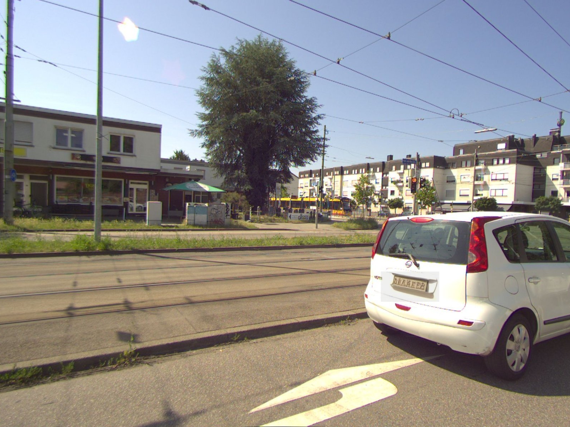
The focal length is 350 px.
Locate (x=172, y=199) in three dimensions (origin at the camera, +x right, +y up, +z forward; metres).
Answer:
(-9.81, 1.21, 30.43)

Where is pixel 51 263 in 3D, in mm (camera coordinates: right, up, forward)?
(-5224, -1065, 7808)

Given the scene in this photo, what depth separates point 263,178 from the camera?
38.1 metres

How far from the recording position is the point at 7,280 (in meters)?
6.19

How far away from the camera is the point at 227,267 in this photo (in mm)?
8106

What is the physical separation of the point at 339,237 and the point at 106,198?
20.2 metres

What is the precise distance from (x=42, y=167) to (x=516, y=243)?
28.7 meters

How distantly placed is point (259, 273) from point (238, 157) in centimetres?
3058

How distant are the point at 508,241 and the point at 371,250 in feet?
4.71

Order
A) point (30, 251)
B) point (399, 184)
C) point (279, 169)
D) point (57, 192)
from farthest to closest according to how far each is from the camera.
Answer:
point (399, 184) > point (279, 169) > point (57, 192) > point (30, 251)

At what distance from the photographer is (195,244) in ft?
35.6

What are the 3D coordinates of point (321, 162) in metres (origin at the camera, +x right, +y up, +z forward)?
(4.76, 6.40, 45.51)

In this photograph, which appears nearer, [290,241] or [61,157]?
[290,241]

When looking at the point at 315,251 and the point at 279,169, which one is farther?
the point at 279,169

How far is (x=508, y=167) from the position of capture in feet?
205

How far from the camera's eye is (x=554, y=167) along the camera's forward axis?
61.6m

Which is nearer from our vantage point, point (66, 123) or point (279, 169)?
point (66, 123)

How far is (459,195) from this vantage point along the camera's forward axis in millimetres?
69635

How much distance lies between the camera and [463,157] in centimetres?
6927

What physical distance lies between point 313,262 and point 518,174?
68.1m

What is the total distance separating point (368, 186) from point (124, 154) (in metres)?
61.2

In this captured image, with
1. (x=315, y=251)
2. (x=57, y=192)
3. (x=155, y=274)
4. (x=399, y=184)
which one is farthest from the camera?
(x=399, y=184)

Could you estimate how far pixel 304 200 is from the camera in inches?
2807
